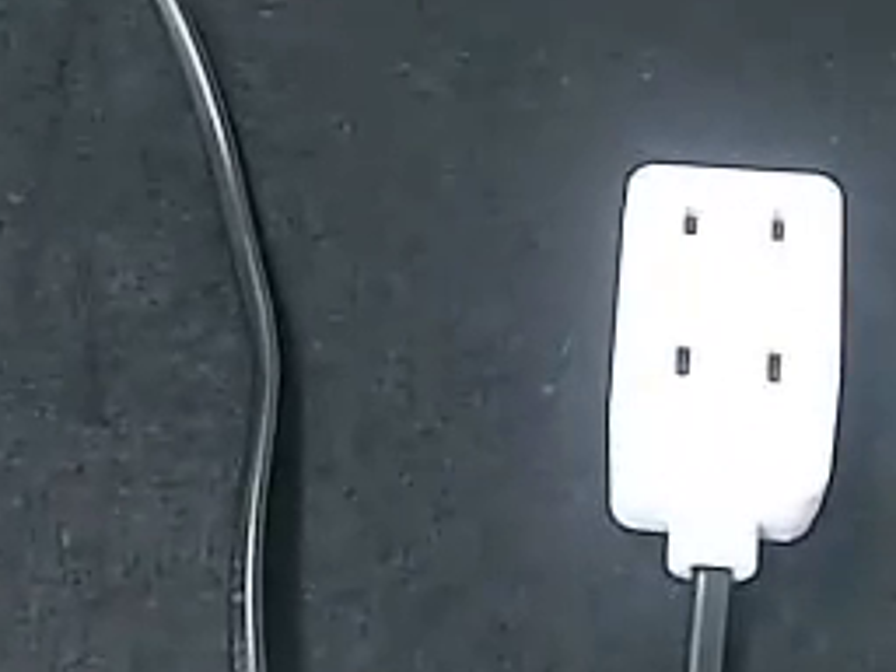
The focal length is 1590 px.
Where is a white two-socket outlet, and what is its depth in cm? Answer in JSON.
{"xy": [733, 253], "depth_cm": 20.8}
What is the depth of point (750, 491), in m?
0.203
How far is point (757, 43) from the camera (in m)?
0.248
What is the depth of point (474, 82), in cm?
24.5
